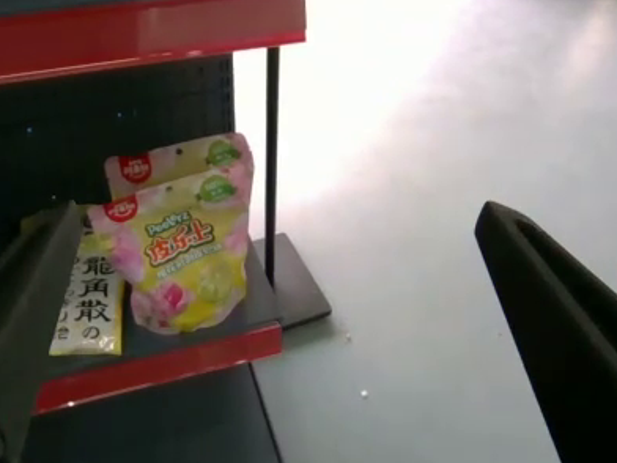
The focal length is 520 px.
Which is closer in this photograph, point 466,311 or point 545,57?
point 466,311

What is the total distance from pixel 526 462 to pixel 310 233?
74.7 cm

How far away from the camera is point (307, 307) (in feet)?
4.29

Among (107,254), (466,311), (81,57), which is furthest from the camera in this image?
(466,311)

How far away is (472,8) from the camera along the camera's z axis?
257.8 cm

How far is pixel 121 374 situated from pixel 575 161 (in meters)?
1.76

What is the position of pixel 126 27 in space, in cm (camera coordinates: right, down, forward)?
(-12.0, -13.4, 32.9)

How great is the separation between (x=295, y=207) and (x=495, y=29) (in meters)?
1.49

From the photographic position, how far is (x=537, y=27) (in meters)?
2.51

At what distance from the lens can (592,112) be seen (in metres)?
2.10

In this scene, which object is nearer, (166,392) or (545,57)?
(166,392)

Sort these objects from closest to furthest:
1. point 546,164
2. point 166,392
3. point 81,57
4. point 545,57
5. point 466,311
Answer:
1. point 81,57
2. point 166,392
3. point 466,311
4. point 546,164
5. point 545,57

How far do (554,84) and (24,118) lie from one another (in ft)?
6.84

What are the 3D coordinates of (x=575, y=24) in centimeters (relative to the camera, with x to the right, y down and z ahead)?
(120.7, -94.9, 256.9)

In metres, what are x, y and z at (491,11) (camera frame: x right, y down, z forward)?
(0.846, -1.028, 2.574)

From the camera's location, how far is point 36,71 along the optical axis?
31.4cm

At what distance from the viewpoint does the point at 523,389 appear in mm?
1262

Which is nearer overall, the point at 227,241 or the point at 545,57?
the point at 227,241

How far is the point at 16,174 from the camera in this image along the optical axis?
707 millimetres

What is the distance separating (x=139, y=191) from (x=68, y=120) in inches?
10.12

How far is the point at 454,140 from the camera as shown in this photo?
187.9 centimetres

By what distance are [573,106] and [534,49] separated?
39.4cm

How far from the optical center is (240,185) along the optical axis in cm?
56.9
